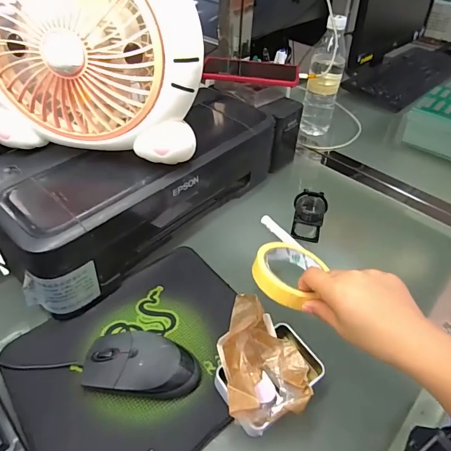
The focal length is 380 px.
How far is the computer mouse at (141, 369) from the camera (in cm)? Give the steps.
Edges: (85, 357), (201, 375)
Real span ≈ 11.7 cm
Span in pixels = √((201 − 85)² + (375 − 357)²) = 117 px
Distance from the camera = focal length × real span / span in pixels = 380 × 11.7 / 117 = 38.0 cm
